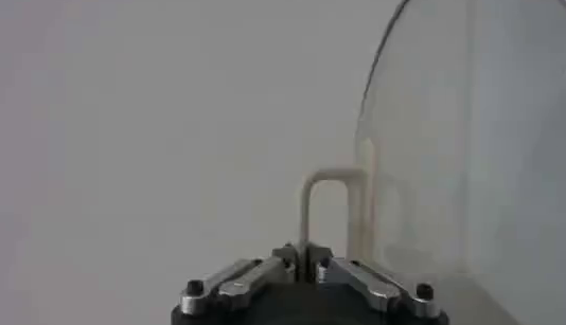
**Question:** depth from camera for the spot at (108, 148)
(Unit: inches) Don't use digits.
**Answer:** twenty-three inches

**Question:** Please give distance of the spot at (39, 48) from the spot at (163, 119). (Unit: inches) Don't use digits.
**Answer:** ten inches

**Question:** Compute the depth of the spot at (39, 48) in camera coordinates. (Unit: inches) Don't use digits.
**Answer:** twenty-four inches

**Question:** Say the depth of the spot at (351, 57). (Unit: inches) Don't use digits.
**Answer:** twenty-two inches

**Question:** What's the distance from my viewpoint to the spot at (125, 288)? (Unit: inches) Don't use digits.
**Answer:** twenty-three inches

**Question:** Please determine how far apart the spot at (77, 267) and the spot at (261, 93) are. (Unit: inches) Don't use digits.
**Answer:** sixteen inches

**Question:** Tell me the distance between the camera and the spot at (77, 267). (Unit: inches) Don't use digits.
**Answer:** twenty-three inches

